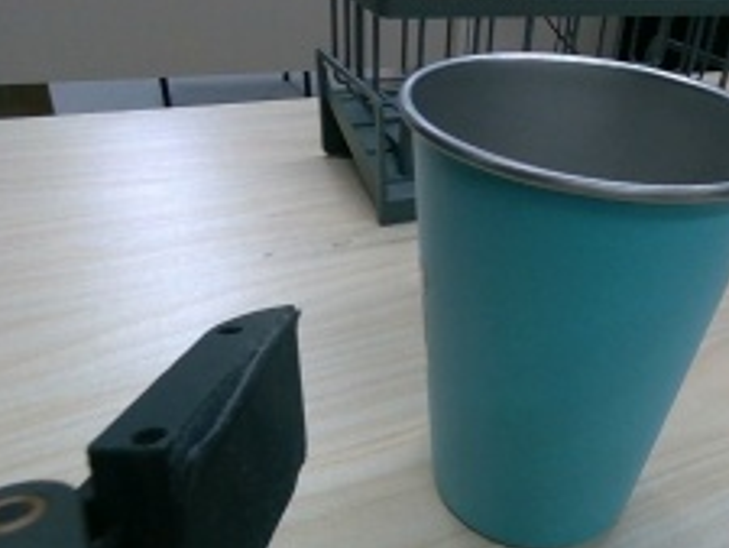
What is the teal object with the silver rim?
A metal cup
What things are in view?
A teal metal cup, a dark wire rack and a black gripper finger are in view, with a light wooden table beneath them.
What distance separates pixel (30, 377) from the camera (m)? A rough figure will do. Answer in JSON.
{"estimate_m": 0.25}
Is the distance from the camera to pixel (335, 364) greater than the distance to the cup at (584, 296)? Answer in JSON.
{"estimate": true}
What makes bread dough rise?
Yeast
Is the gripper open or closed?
The gripper looks open, though only one of its fingers is clearly in view.
